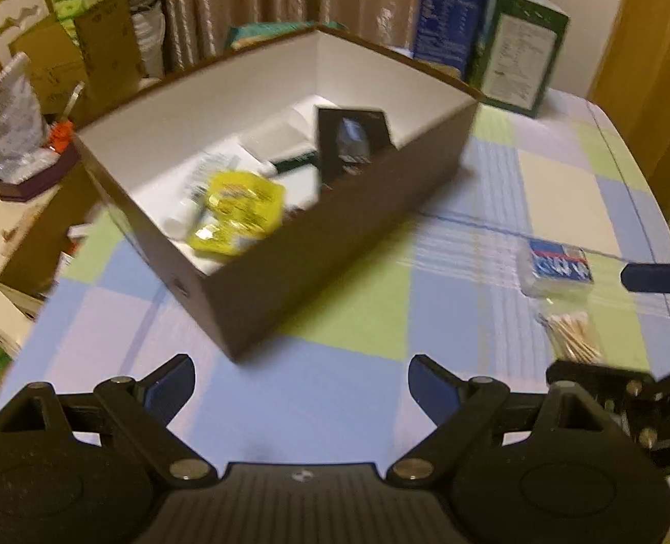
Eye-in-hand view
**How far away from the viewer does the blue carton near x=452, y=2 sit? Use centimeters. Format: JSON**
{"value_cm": 43.4}

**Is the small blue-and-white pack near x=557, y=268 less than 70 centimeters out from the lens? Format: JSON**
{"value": true}

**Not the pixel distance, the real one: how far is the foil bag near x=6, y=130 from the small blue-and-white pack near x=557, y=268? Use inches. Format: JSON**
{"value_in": 50.0}

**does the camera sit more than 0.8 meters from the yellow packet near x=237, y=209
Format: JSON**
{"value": false}

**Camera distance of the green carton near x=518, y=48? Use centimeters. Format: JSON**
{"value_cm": 45.7}

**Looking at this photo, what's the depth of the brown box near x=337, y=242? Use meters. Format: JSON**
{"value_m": 0.298}

